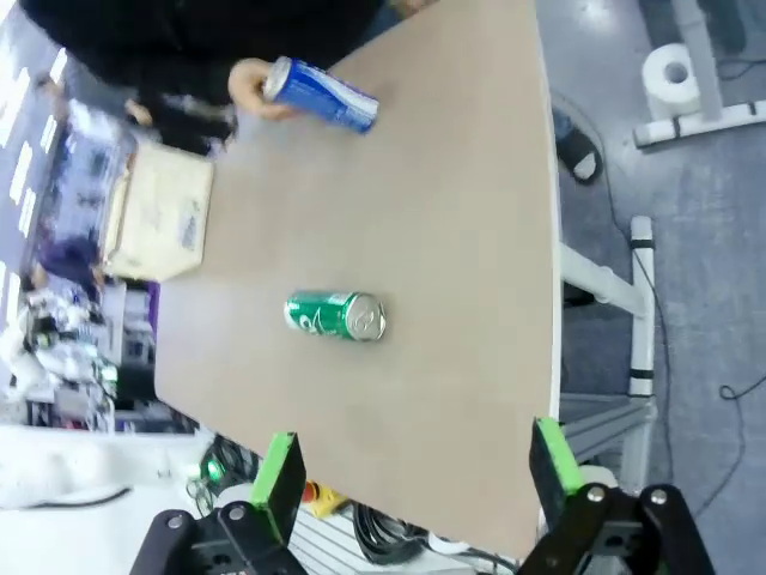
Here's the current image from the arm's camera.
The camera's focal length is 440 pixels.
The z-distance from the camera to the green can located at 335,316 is 16 inches.
